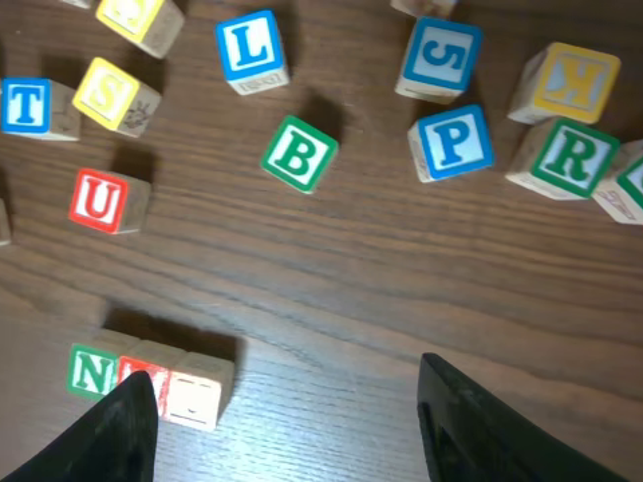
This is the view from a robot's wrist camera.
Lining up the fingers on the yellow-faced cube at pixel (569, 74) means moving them five inches to the right and two inches up.
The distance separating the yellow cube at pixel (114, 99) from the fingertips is eight inches.
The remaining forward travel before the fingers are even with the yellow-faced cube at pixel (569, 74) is five inches.
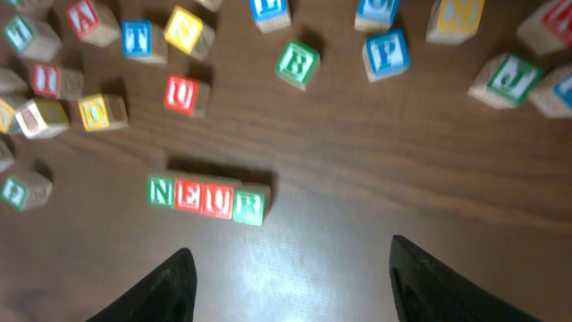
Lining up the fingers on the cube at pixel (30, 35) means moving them ten inches to the left and three inches up.
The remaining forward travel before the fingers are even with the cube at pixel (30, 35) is ten inches.
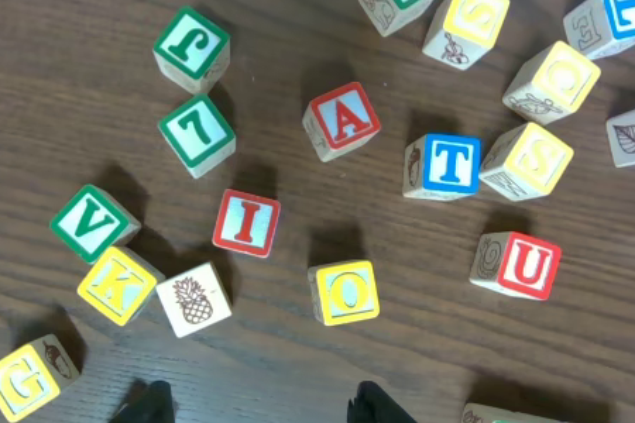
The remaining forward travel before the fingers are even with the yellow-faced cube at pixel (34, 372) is four inches.
